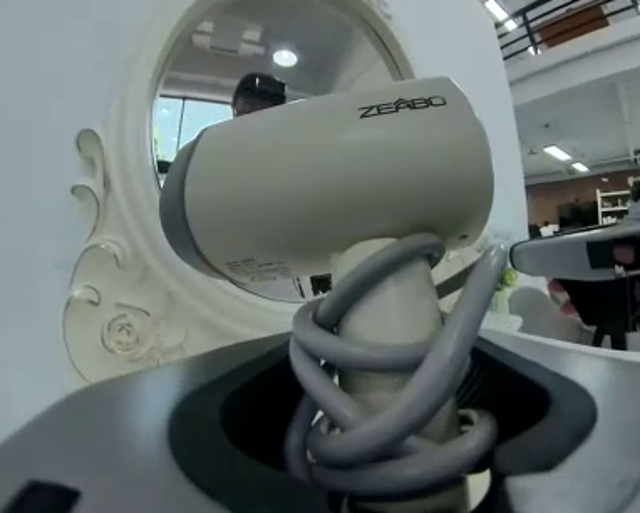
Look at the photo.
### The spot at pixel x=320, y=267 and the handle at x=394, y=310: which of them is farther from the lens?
The spot at pixel x=320, y=267.

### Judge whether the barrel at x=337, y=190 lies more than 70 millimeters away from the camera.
Yes.

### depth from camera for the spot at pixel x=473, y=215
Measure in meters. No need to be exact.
0.09 meters.

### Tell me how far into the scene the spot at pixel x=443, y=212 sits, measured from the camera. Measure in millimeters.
87 millimeters.

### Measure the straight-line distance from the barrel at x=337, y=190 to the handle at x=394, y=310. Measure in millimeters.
48 millimeters.

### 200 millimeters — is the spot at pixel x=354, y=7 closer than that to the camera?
No.

